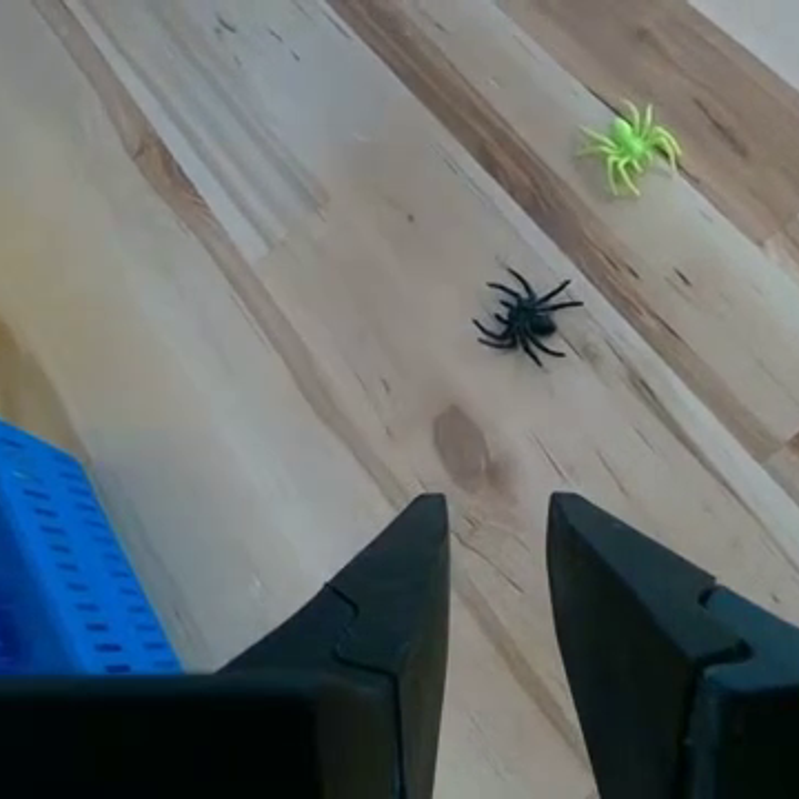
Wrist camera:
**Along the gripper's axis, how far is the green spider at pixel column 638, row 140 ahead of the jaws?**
6.1 in

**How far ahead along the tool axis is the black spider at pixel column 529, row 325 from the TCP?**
5.2 in

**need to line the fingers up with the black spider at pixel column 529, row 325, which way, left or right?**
right

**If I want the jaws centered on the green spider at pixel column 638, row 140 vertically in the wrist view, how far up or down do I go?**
2.1 in up

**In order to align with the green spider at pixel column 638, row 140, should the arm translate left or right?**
right

